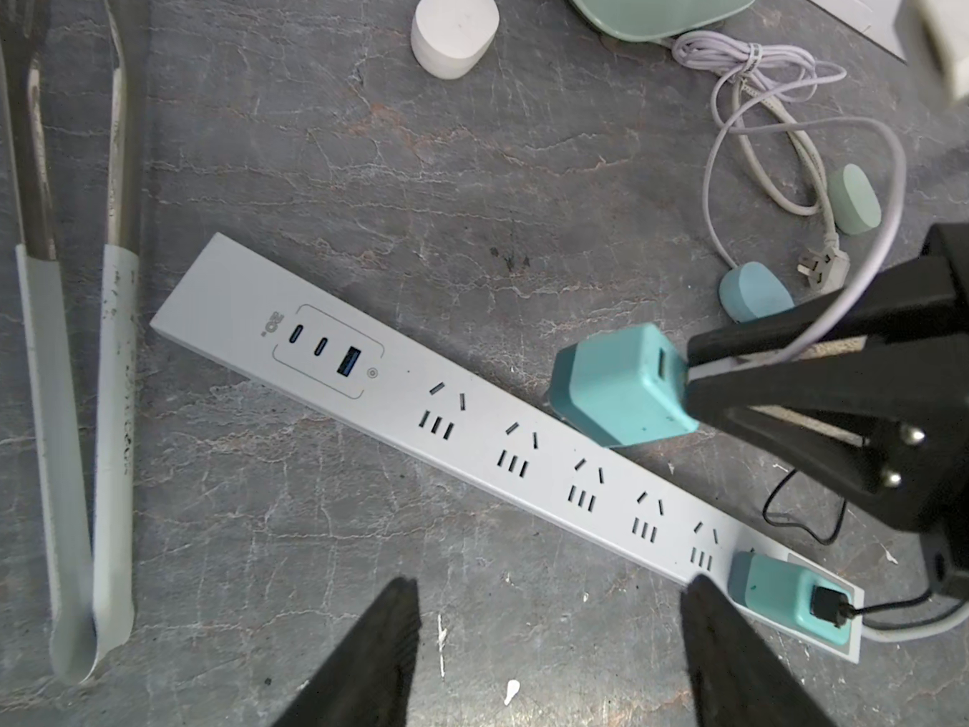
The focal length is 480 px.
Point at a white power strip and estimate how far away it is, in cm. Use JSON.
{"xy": [239, 310], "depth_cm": 19.9}
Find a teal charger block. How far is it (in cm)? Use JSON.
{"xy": [616, 391], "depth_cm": 16.7}
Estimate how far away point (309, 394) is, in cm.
20.5
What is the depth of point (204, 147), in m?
0.234
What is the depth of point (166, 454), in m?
0.204
